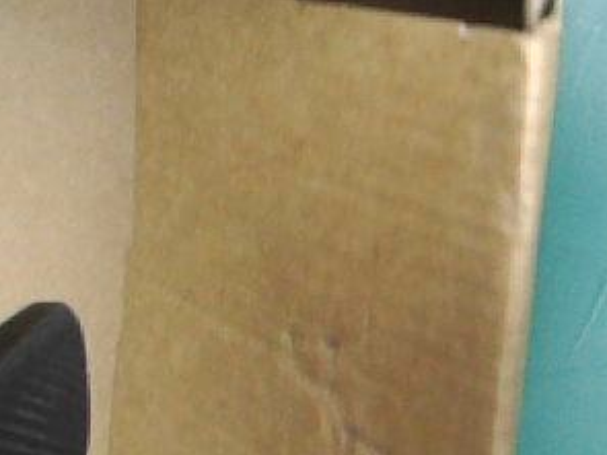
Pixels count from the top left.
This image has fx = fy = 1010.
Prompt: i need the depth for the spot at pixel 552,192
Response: 25.5 cm

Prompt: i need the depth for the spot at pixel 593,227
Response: 25.5 cm

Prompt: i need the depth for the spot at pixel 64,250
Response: 27.8 cm

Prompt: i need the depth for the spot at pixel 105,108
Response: 26.9 cm

